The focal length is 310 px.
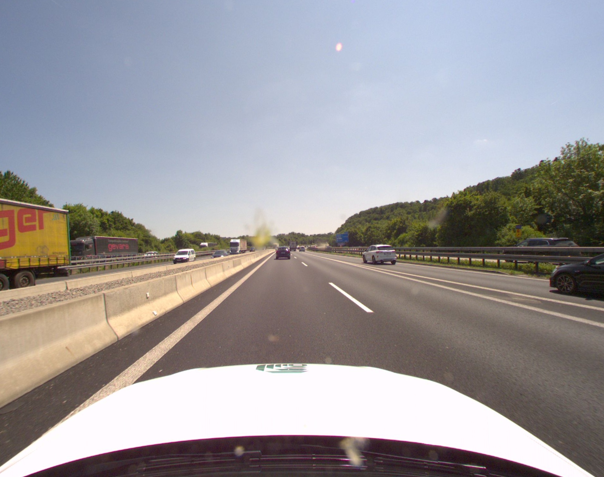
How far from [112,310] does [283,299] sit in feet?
16.6

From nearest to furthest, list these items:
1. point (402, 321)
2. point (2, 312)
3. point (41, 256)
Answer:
point (2, 312), point (402, 321), point (41, 256)

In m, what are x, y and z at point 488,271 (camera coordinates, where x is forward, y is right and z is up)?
(18.85, 10.53, -1.90)

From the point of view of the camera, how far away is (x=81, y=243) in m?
16.7

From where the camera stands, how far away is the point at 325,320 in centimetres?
652

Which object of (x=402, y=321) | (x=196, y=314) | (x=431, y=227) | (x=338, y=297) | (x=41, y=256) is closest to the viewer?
(x=402, y=321)

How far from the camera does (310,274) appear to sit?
56.8 ft

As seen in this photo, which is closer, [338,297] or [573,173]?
[338,297]

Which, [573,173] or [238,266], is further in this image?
[573,173]

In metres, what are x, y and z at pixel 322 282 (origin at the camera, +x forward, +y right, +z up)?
(13.55, 0.82, -1.88)

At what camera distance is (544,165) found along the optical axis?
54.0 meters

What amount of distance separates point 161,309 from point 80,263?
1341 cm

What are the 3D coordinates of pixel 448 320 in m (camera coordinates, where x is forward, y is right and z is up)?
(6.53, 2.90, -1.64)

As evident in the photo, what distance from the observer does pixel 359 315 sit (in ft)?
22.9

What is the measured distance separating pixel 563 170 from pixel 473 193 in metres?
12.0

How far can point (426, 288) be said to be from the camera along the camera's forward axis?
38.4 ft

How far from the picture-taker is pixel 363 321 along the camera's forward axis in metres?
6.53

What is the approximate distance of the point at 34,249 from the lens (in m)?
13.3

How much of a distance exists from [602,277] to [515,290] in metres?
2.15

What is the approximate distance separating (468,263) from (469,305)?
16.8m

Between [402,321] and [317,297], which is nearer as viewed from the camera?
[402,321]

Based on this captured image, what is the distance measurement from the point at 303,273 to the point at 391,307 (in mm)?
10262

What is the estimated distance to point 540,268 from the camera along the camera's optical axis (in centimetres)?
1720
